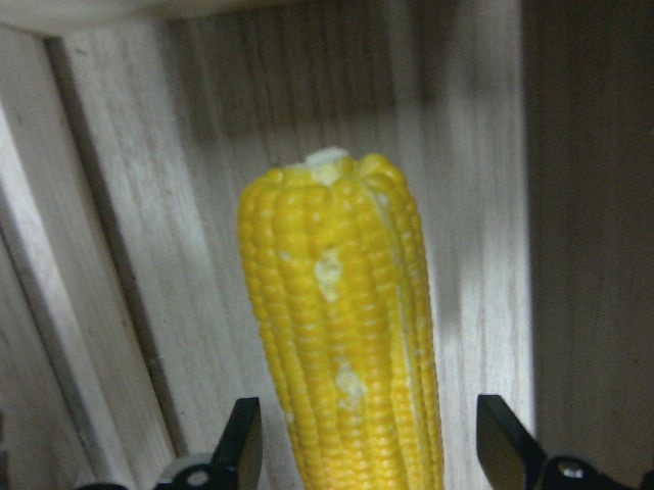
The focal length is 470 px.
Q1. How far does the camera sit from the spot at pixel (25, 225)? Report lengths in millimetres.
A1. About 103 millimetres from the camera.

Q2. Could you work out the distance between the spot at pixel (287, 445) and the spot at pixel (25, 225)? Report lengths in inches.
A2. Straight line: 4.8 inches.

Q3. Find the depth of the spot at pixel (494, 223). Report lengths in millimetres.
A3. I'd estimate 170 millimetres.

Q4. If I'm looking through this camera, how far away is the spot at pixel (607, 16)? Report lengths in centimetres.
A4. Close to 15.6 centimetres.

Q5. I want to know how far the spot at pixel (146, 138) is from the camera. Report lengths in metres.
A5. Around 0.139 metres.

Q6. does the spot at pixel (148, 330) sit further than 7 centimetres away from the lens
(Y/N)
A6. Y

